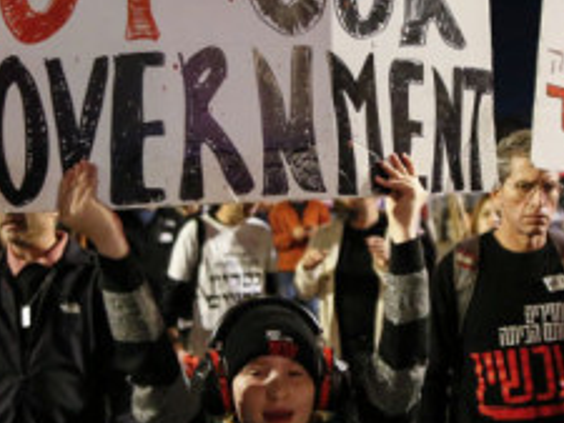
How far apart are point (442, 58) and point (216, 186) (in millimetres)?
733

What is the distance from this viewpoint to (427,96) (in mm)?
2938

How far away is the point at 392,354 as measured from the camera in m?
2.45

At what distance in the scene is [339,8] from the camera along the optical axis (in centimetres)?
289

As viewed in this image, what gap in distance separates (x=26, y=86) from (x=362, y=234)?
3516mm

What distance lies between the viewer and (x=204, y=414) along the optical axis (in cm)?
245

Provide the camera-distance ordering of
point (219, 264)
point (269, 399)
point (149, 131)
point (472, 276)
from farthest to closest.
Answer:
point (219, 264), point (472, 276), point (149, 131), point (269, 399)

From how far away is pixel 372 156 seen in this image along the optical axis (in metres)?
2.87

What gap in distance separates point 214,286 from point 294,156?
12.1ft

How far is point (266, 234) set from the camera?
6.58 metres

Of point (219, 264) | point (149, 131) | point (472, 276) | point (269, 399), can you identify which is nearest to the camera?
point (269, 399)

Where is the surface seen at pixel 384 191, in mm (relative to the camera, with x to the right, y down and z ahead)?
(257, -49, 2695)

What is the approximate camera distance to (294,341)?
7.77 ft

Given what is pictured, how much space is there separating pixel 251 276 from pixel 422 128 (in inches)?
142

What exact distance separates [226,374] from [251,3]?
0.99 meters

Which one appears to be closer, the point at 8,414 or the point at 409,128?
the point at 409,128

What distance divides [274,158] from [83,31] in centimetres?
59

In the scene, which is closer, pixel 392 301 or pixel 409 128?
pixel 392 301

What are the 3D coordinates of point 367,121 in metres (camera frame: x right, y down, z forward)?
(0.23, -0.24, 2.86)

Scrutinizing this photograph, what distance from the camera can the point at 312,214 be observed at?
7.88 metres

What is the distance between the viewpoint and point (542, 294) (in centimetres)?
351

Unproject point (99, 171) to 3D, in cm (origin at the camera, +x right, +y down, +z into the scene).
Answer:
(-46, -10, 274)

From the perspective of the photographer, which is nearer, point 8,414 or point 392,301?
point 392,301
